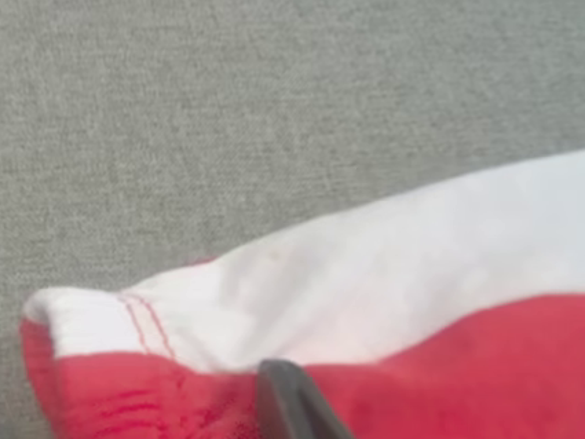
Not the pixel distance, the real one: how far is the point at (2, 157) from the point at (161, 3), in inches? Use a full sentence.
Measured in 3D, the distance from the point at (2, 157) to the point at (161, 3) is 2.6 in.

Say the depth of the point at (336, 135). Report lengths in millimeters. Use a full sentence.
Looking through the camera, the point at (336, 135) is about 185 mm away.

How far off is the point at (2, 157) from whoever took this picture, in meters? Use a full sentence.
Seen from the camera, the point at (2, 157) lies at a depth of 0.150 m.

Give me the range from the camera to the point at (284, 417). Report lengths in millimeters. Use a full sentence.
The depth of the point at (284, 417) is 90 mm.

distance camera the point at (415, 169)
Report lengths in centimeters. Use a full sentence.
Relative to the camera, the point at (415, 169) sits at a depth of 18.8 cm.

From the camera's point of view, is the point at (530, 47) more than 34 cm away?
No.

